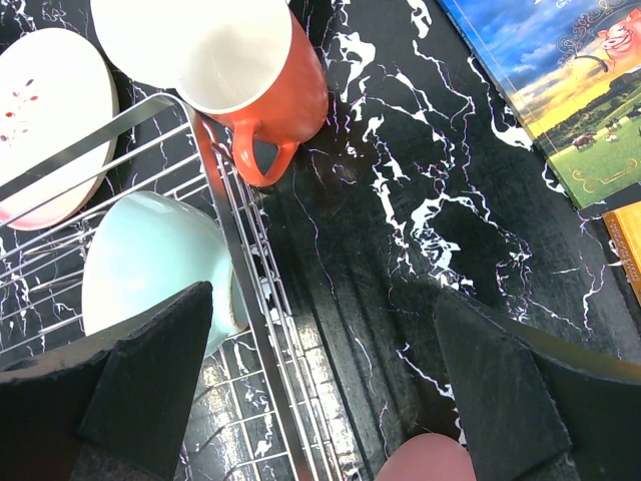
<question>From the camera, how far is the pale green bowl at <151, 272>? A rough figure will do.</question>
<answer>200 mm.</answer>
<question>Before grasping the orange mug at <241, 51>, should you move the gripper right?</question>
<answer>Nope.</answer>
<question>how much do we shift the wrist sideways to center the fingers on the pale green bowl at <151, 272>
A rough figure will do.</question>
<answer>About 87 mm to the left, I think.</answer>
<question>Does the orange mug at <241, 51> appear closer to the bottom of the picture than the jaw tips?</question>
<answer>Nope.</answer>
